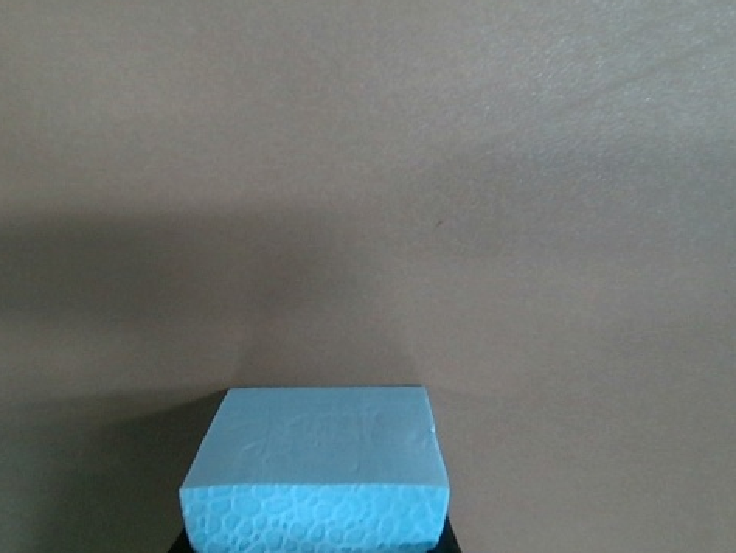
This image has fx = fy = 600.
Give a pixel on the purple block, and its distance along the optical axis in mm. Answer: Purple block not visible
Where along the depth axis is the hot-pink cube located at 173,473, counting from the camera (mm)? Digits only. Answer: No hot-pink cube visible
